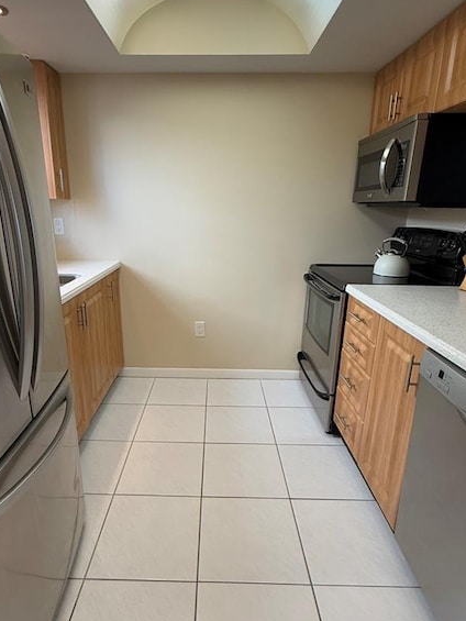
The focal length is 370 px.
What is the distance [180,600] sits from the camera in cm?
128

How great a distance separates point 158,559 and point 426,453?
107cm

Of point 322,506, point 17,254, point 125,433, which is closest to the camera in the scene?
point 17,254

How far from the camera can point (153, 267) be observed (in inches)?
111

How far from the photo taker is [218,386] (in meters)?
2.91

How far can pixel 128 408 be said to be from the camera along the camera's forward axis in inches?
99.3

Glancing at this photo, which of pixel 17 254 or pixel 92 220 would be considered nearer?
pixel 17 254

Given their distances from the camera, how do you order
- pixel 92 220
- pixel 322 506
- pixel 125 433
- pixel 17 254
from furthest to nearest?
pixel 92 220, pixel 125 433, pixel 322 506, pixel 17 254

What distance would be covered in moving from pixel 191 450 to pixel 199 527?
540 mm

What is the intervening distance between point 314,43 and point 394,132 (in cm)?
64

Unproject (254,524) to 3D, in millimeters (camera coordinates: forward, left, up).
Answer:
(1625, -85, -942)

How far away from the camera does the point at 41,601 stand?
41.2 inches

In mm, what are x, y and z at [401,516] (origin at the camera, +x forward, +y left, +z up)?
(1423, -617, -767)

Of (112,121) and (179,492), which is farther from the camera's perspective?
(112,121)

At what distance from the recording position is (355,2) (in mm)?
1681

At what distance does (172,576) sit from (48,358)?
0.94m

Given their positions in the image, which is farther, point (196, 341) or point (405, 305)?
point (196, 341)

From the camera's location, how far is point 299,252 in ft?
9.33

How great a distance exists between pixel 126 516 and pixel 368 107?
284 cm

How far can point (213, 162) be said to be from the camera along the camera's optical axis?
2659mm

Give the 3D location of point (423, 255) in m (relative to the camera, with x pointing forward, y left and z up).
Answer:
(2.39, -1.15, 0.33)

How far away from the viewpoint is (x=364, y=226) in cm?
283

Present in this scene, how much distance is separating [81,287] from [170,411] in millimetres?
1074
